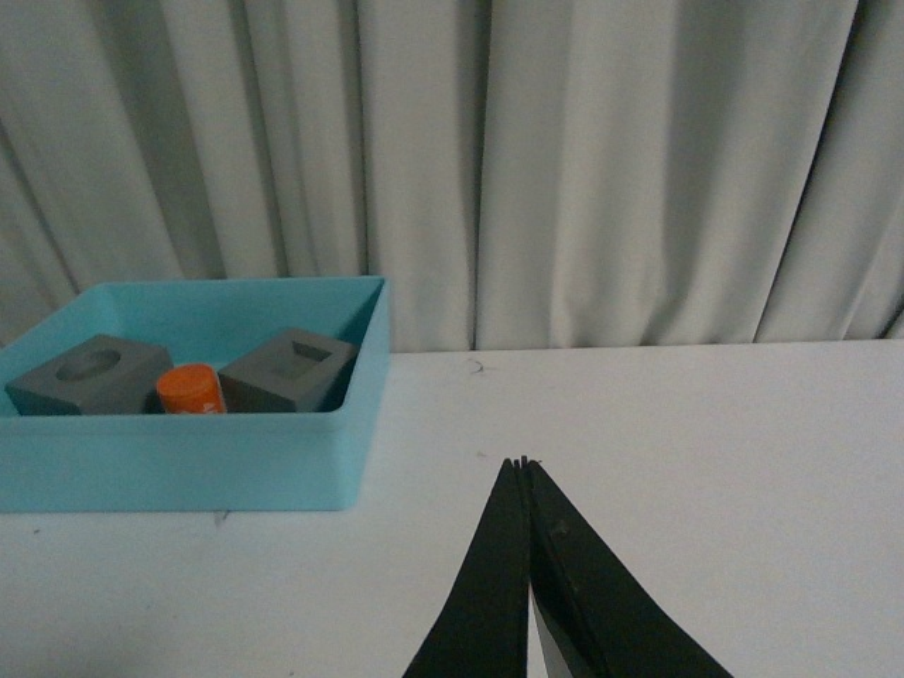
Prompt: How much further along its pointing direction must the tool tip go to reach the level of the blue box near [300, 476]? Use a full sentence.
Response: The remaining forward travel before the fingers are even with the blue box near [300, 476] is 23.5 cm.

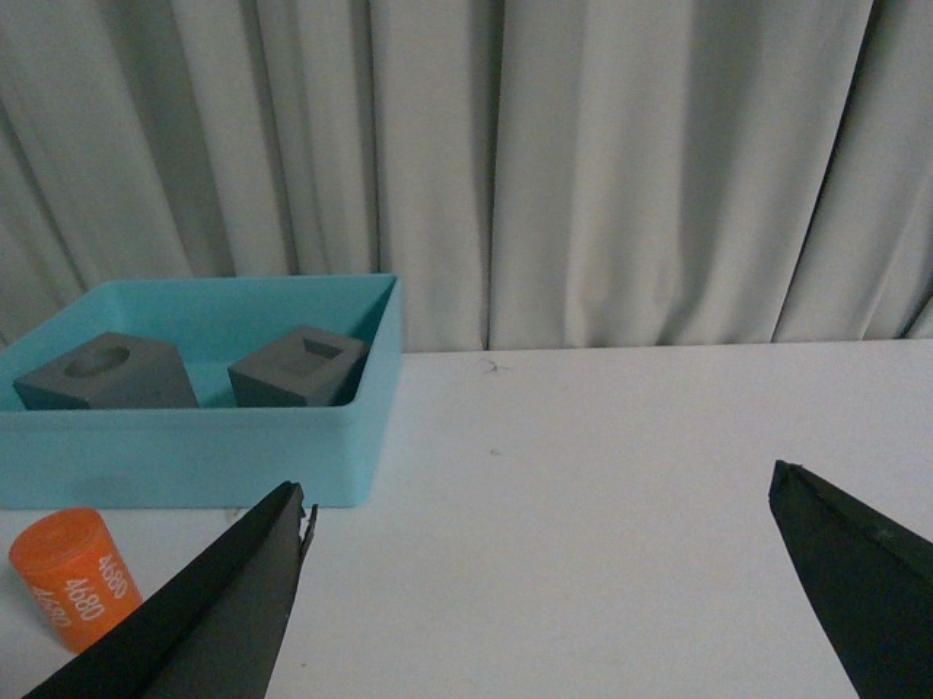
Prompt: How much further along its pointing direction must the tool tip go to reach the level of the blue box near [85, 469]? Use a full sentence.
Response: The remaining forward travel before the fingers are even with the blue box near [85, 469] is 25.2 cm.

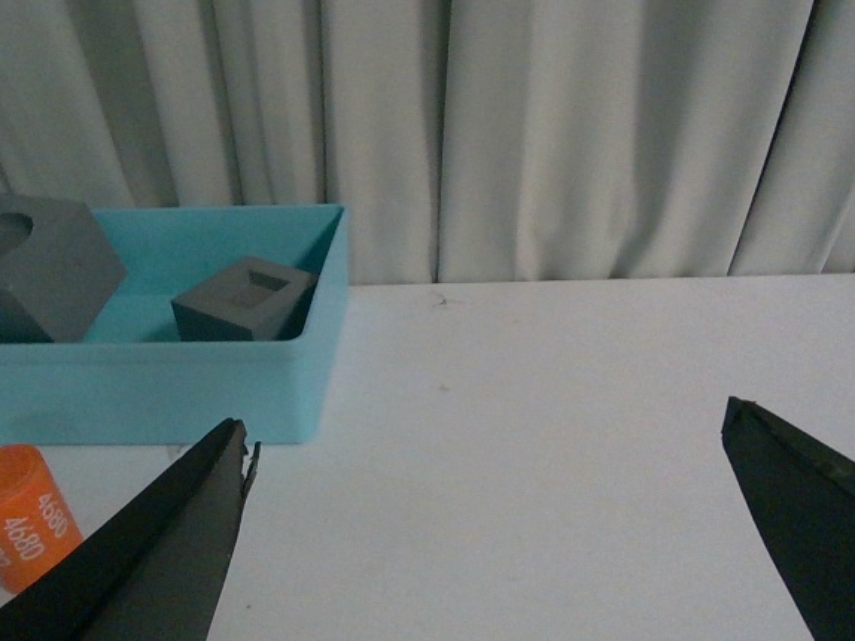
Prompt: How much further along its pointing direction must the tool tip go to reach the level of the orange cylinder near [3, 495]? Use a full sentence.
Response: The remaining forward travel before the fingers are even with the orange cylinder near [3, 495] is 14.1 cm.

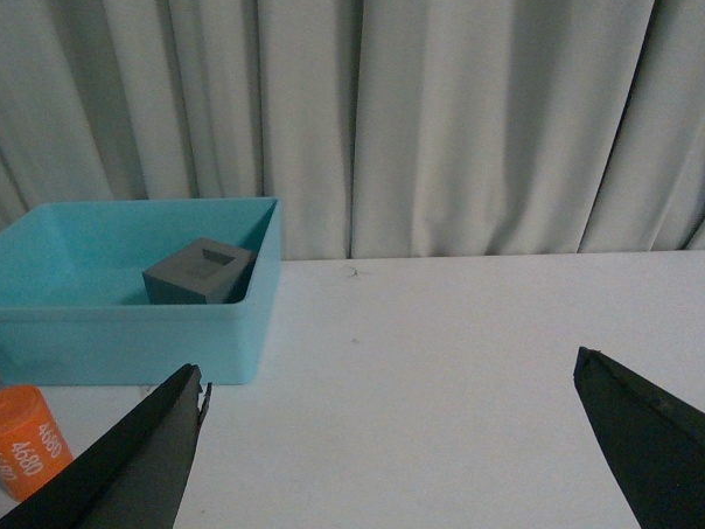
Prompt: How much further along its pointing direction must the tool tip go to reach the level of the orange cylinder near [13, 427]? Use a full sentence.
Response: The remaining forward travel before the fingers are even with the orange cylinder near [13, 427] is 14.0 cm.

